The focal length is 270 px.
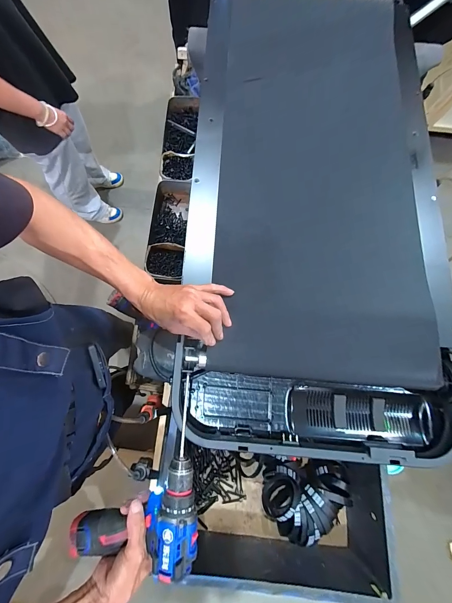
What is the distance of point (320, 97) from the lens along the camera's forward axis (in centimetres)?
59.7

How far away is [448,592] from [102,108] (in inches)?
111.51

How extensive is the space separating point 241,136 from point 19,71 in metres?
0.60

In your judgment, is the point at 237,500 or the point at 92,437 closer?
the point at 92,437

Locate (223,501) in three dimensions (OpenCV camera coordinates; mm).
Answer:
(-18, 487, 743)

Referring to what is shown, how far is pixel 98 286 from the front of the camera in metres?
1.47

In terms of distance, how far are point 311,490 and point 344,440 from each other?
10.46 inches

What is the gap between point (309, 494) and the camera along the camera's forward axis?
0.69 meters

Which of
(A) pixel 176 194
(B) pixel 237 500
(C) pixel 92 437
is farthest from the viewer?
(A) pixel 176 194

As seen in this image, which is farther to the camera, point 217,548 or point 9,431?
point 217,548

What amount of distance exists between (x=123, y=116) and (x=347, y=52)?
4.462 feet

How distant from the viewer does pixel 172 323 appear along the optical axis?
43.9 cm

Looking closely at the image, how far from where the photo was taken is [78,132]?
98.9 centimetres

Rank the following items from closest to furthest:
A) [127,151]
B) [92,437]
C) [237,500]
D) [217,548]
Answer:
[92,437]
[217,548]
[237,500]
[127,151]

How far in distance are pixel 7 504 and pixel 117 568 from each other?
25.6 cm

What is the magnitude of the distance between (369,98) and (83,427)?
86.5cm

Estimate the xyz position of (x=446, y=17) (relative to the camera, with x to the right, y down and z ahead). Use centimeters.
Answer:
(68.6, -91.0, 82.9)

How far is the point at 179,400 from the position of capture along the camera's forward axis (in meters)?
0.47

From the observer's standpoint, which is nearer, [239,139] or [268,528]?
[239,139]

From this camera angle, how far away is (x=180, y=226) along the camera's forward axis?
0.84 meters

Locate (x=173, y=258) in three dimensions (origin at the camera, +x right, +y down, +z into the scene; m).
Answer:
(-0.168, -0.142, 0.791)

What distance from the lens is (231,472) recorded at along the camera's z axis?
2.487 ft

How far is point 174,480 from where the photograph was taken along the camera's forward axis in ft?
1.40
